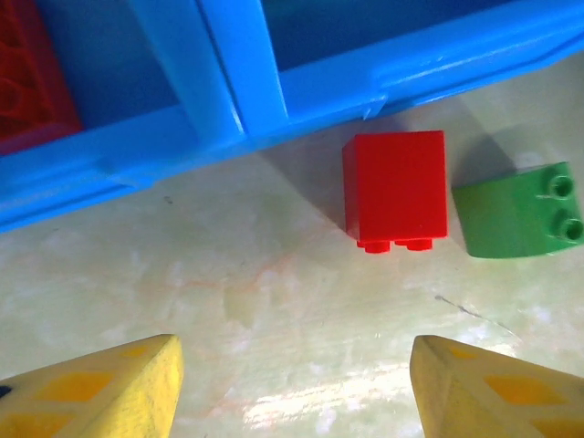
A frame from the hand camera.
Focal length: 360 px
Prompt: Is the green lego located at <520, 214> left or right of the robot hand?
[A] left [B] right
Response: [B] right

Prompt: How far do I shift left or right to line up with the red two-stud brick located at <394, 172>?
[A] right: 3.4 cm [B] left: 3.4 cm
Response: [A] right: 3.4 cm

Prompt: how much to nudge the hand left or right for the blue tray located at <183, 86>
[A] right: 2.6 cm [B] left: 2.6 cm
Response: [B] left: 2.6 cm

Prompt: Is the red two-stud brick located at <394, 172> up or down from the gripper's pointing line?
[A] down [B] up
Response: [B] up

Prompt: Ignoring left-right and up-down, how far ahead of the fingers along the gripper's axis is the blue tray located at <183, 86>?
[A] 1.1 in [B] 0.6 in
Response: [B] 0.6 in

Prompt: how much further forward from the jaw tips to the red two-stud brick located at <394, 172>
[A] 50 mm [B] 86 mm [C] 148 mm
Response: [A] 50 mm

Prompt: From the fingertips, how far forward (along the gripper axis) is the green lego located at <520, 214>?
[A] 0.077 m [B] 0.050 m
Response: [B] 0.050 m

